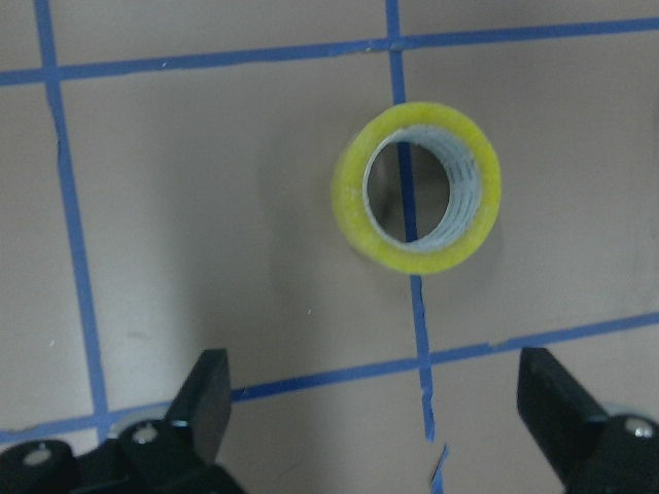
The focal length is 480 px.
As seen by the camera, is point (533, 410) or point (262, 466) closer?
point (533, 410)

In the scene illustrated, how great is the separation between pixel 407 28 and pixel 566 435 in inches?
12.65

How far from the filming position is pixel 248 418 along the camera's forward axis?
0.354 m

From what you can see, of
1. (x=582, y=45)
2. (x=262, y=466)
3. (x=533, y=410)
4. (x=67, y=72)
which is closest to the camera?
(x=533, y=410)

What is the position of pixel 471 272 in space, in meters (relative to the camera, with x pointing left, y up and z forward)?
(-0.104, -0.021, 0.375)

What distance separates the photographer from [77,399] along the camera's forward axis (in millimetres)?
336

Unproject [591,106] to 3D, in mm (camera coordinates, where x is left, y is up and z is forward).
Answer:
(-202, 111, 383)

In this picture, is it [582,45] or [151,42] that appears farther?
[582,45]

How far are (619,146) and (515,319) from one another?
0.164 m

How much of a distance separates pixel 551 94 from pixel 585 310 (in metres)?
0.175

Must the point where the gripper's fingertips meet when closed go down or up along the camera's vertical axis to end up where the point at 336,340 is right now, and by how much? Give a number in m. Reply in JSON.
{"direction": "down", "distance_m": 0.032}

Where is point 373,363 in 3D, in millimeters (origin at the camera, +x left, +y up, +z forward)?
(-27, -90, 366)

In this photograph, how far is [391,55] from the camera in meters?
0.358

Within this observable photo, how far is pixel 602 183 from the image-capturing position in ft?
1.273

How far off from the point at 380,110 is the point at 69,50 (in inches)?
8.60

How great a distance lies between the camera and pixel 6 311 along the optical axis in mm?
326

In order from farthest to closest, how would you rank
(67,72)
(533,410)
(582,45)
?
(582,45)
(67,72)
(533,410)

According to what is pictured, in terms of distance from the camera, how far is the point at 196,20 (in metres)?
0.336

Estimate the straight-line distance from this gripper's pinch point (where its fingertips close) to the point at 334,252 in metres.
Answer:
0.202

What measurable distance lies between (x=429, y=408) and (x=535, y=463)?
0.340 ft

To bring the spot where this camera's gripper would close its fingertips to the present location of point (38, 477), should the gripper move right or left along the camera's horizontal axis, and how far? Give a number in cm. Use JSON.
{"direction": "left", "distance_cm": 6.6}

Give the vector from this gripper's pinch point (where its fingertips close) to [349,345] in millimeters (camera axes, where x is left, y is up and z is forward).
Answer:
(3, -37, 204)

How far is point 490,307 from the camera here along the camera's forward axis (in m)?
0.379

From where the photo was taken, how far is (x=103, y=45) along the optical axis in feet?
1.076

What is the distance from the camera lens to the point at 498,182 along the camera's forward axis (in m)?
0.321

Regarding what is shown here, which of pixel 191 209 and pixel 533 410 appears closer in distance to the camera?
pixel 533 410

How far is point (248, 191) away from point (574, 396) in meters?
0.272
